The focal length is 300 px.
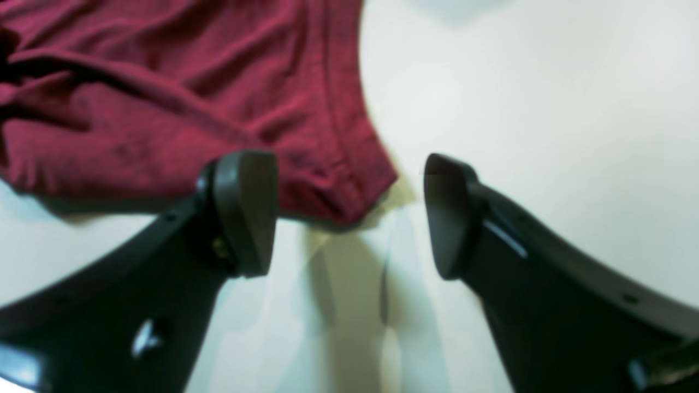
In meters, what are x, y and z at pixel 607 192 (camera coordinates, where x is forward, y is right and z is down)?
(0.135, 0.117, -0.002)

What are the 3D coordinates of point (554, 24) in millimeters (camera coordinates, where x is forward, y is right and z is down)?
(153, 105, -89)

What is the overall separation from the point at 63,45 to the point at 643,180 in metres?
0.286

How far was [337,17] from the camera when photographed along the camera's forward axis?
5.97 inches

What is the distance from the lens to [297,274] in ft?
0.414

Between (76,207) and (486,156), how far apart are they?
0.609 ft

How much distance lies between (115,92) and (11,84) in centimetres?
4.9

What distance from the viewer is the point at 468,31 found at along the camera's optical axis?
0.152 metres

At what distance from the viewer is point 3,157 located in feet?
0.431

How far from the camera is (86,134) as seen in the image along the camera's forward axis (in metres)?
0.134

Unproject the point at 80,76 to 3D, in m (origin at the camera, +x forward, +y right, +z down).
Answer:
(0.142, -0.130, -0.058)

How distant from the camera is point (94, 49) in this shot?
0.145m

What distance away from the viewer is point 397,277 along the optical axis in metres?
0.127

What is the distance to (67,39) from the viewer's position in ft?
0.483

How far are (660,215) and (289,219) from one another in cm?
16.7

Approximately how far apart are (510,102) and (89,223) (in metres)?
0.201

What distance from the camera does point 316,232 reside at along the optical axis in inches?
5.11
